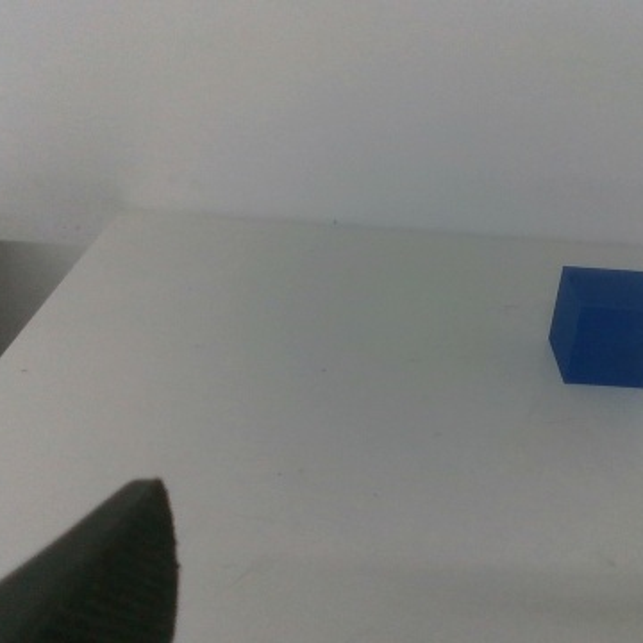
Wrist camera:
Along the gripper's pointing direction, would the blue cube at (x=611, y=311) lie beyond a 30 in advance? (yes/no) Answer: No
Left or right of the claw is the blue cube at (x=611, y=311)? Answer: Right
